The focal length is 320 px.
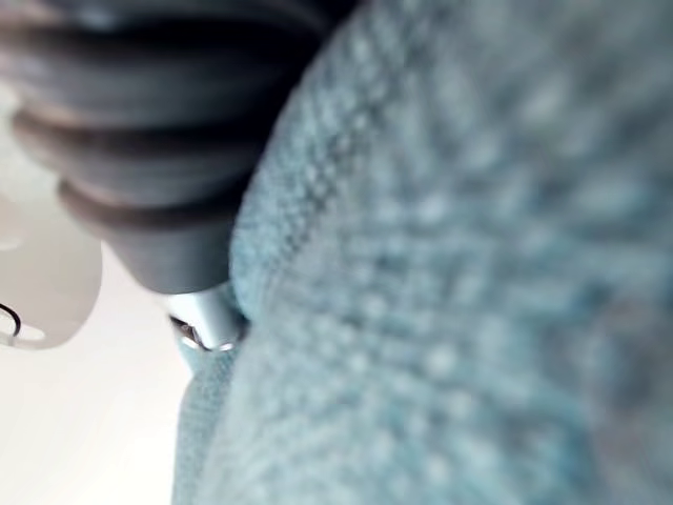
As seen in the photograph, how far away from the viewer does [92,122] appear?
58 millimetres

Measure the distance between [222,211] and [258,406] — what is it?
4.7cm

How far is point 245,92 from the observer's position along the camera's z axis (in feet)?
0.167

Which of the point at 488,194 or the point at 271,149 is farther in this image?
the point at 271,149

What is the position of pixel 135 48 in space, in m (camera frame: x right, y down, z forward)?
(-0.028, -0.031, 0.046)

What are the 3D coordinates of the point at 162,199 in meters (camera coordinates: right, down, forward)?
(-0.040, -0.016, 0.076)

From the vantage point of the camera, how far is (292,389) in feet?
0.183

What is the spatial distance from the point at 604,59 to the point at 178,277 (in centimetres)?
10.3

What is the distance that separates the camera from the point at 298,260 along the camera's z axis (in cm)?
6.5

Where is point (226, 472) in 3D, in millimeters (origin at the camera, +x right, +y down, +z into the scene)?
(-21, 44, 66)

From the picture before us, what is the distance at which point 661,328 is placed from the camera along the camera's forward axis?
43 millimetres

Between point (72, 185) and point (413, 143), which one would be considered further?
point (72, 185)

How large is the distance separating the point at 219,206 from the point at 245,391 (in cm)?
4.4

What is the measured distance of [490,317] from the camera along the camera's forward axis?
0.170 ft

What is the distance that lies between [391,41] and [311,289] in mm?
42

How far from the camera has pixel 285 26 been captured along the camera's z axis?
0.046m

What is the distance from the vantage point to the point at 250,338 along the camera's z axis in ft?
0.257

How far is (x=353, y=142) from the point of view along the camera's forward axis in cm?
6.3

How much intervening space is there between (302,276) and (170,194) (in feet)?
0.125

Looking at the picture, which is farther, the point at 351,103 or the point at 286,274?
the point at 286,274

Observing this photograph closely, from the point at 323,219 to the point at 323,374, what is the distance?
0.030 meters
